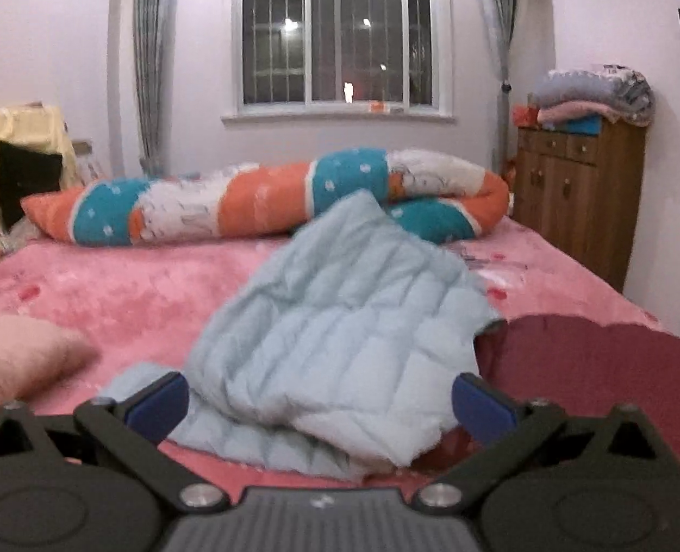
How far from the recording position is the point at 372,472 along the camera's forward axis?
332 millimetres

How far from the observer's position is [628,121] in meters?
1.218

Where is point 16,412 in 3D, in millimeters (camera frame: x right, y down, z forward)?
(-72, 30, 65)

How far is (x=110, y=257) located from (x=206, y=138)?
1.595 m

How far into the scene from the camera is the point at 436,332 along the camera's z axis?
1.226 ft

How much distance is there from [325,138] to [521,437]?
92.88 inches

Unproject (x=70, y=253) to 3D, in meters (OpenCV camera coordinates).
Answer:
(-0.753, -0.066, 0.952)

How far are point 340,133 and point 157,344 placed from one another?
6.443ft

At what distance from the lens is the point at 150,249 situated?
3.098 ft

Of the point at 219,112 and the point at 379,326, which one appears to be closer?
the point at 379,326

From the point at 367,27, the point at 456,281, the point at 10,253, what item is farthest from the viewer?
the point at 367,27

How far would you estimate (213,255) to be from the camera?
89.4 cm

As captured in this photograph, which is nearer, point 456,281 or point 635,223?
point 456,281

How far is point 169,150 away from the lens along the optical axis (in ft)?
7.480

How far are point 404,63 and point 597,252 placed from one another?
5.114ft

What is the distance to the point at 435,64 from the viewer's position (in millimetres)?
2163

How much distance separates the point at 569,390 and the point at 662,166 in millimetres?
1471

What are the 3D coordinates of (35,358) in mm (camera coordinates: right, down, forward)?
(-396, 106, 408)

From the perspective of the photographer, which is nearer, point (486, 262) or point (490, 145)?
point (486, 262)

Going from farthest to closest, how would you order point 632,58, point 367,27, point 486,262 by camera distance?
point 367,27 > point 632,58 > point 486,262

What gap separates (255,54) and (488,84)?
144.3cm

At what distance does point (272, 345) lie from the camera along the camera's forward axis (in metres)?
0.421

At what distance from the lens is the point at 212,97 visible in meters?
2.183
